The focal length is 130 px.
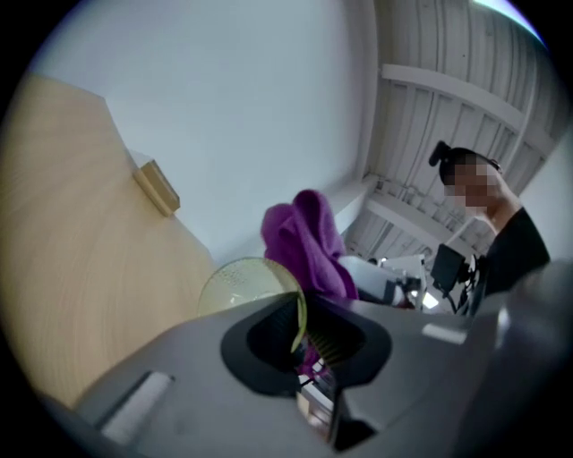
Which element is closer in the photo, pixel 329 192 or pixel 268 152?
pixel 268 152

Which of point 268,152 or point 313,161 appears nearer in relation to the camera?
point 268,152

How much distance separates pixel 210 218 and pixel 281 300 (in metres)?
0.817

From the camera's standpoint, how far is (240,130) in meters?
0.571

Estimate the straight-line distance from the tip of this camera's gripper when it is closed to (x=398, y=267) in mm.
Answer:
149

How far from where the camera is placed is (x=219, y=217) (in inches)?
30.69

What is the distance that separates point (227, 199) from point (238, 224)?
0.689 ft

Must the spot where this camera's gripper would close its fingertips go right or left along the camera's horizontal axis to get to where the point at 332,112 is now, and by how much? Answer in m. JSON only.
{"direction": "right", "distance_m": 0.302}

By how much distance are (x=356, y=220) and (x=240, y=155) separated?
96.37 inches

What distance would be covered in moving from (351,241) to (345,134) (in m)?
2.460

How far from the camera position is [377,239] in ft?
7.774

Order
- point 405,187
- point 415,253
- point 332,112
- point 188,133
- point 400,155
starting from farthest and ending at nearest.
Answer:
point 415,253, point 405,187, point 400,155, point 332,112, point 188,133

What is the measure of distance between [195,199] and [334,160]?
1.161 metres

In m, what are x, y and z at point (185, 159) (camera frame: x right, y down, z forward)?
(-0.489, -0.315, 0.490)

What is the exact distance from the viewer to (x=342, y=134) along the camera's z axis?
40.26 inches

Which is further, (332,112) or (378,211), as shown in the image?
(378,211)

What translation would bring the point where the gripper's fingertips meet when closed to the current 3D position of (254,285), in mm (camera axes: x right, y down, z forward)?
(-43, 1, 9)

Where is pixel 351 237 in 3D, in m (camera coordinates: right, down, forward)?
(1.348, 0.221, 2.904)

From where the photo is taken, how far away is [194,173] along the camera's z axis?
551mm

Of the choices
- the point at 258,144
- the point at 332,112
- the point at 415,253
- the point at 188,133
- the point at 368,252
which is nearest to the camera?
the point at 188,133

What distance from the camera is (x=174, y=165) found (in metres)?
0.469

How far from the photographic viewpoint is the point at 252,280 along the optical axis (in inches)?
4.65

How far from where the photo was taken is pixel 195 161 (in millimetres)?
525

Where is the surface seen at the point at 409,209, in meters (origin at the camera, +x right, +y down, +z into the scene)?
(1.591, -0.244, 1.477)

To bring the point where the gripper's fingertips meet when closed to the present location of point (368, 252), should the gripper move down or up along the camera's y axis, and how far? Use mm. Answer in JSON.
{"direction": "down", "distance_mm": 504}

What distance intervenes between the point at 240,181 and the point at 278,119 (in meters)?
0.425

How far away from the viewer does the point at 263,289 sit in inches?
4.69
